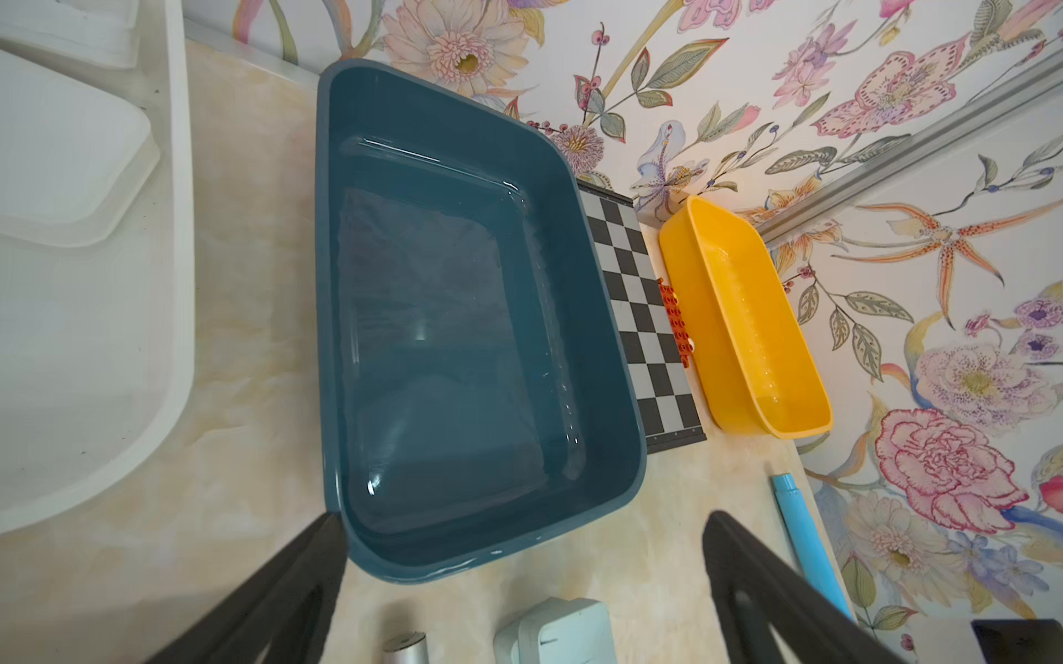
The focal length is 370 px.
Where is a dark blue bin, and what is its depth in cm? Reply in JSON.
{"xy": [485, 444], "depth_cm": 30.8}
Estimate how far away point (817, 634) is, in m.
0.061
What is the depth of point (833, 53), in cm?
43.3
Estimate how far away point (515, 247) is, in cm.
40.7
